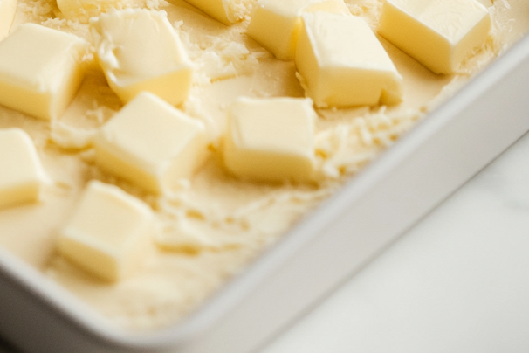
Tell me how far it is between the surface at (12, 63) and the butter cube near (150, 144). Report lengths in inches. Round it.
2 in
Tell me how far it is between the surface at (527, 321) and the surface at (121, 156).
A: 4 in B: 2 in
A: 4 in
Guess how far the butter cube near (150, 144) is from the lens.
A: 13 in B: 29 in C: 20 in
C: 20 in
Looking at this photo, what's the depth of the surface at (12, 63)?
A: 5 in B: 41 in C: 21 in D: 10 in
C: 21 in
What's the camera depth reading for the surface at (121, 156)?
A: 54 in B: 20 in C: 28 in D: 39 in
B: 20 in
